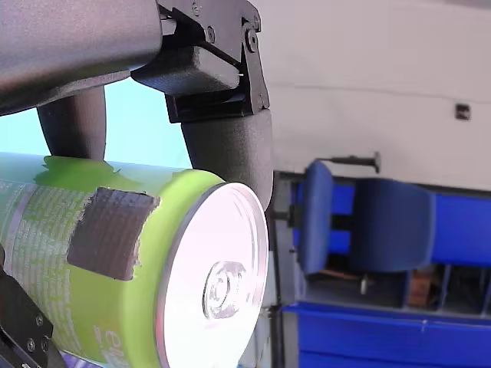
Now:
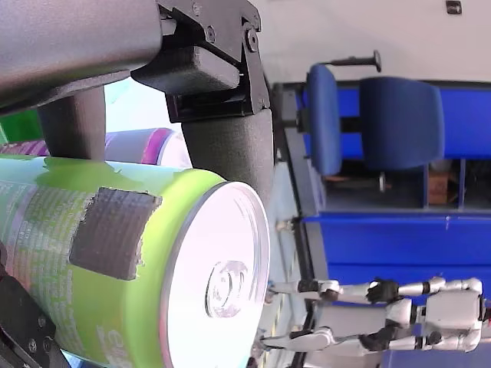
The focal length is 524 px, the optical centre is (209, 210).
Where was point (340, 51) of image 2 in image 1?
[341, 147]
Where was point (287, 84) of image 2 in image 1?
[284, 174]
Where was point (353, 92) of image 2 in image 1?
[348, 189]
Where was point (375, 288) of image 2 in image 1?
out of view
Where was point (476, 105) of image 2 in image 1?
[470, 212]
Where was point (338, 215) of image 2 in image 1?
[316, 307]
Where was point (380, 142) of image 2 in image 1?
[368, 244]
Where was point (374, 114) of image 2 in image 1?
[365, 215]
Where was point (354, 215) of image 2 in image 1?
[332, 309]
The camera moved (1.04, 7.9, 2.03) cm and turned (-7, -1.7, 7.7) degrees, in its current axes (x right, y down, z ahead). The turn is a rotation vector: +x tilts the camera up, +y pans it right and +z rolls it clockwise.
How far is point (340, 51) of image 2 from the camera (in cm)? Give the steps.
Match in image 1: (341, 147)
Lens distortion: too large to triangulate
Estimated depth: about 230.6 cm
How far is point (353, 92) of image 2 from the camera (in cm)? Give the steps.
Match in image 1: (348, 189)
Lens distortion: too large to triangulate
Estimated depth: about 237.7 cm
